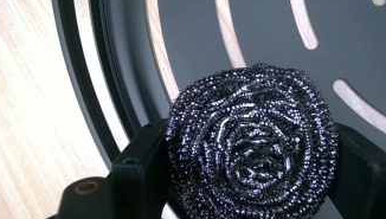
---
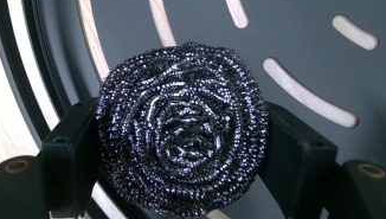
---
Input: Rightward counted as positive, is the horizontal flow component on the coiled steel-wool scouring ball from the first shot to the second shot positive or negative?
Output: negative
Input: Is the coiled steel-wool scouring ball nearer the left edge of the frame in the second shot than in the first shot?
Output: yes
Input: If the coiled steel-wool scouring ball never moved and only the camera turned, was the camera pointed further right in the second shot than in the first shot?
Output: yes
